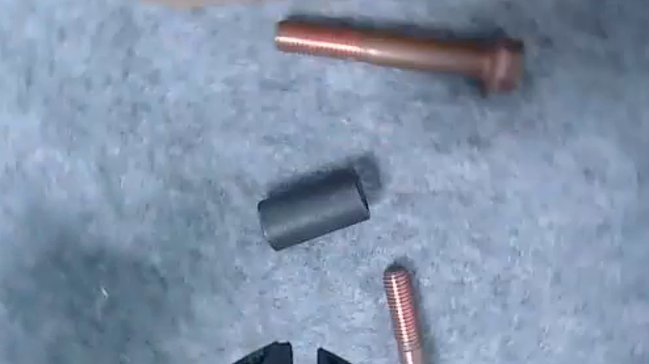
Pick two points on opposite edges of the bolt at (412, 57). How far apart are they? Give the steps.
Physical span ≈ 7.4 cm
Edge pixels: (277, 46), (522, 67)
Apparent span = √((522 − 277)² + (67 − 46)²) = 246 px
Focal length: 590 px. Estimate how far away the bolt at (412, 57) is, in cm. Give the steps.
Distance from the camera = focal length × physical span ÷ apparent span = 590 × 7.4 ÷ 246 = 17.7 cm
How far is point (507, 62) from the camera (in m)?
0.174
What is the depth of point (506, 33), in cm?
18.5
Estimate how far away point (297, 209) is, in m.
0.191
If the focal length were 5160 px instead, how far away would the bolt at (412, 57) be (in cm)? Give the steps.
Distance from the camera = focal length × physical span ÷ apparent span = 5160 × 7.4 ÷ 246 = 155.2 cm
